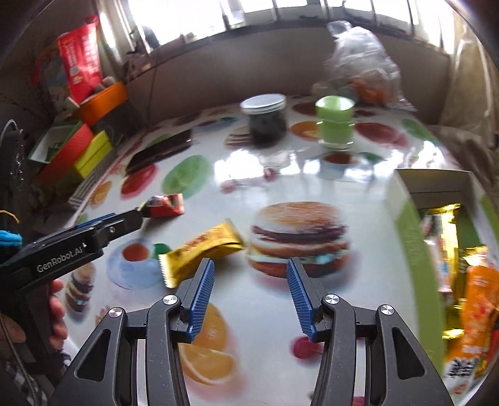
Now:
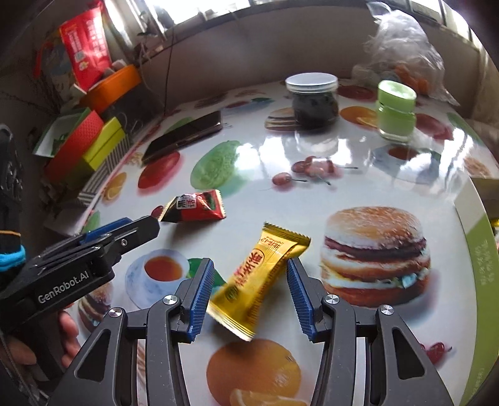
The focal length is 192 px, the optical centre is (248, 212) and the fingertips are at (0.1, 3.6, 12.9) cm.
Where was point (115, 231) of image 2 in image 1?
[105, 220]
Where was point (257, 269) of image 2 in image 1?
[194, 249]
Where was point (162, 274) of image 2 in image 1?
[134, 256]
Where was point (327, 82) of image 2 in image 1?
[274, 102]
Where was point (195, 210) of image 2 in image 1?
[161, 208]
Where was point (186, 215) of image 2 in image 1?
[154, 211]
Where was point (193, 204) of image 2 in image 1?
[160, 203]
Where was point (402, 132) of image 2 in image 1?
[340, 140]
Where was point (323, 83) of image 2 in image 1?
[270, 104]
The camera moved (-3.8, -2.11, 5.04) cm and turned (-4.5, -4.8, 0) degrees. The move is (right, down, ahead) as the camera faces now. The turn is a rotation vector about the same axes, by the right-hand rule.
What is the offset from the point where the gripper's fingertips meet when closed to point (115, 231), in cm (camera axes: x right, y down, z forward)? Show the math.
In image 1: (105, 220)
Lens distortion: too large to triangulate
Depth by eye ≈ 11.0 cm
Right of the camera ≈ -9.2 cm
Down from the camera ≈ 1.3 cm
From the fingertips = (right, down, depth) − fingertips = (-9.2, 1.3, 11.0) − (0.1, 3.6, 12.9) = (-9.3, -2.3, -1.9) cm
Between the fingers? no
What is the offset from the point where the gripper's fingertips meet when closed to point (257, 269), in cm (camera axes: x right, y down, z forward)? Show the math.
In image 1: (194, 249)
Lens distortion: small
Without the rotation = (194, 249) rotated by (4.5, 4.8, 0) degrees = (212, 233)
Disparity in x = 212 − 257 = -45 px
Pixels from centre = 212 − 248 = -36 px
Depth = (focal length × move right − pixels from centre × move ahead) ÷ disparity = (192 × (-3.8) − (-36) × 5.04) ÷ (-45) = (-729.6 − (-181.44)) ÷ (-45) = -548.16 ÷ (-45) = 12.2 cm
Right of the camera = (x − centre x) × depth ÷ focal length = (257 − 248) × 12.2 ÷ 192 = 0.6 cm
Down from the camera = (y − centre y) × depth ÷ focal length = (269 − 212) × 12.2 ÷ 192 = 3.6 cm
From the fingertips = (right, down, depth) − fingertips = (0.6, 3.6, 12.2) − (0.1, 3.6, 12.9) = (0.5, 0.0, -0.7) cm
Between the fingers? yes
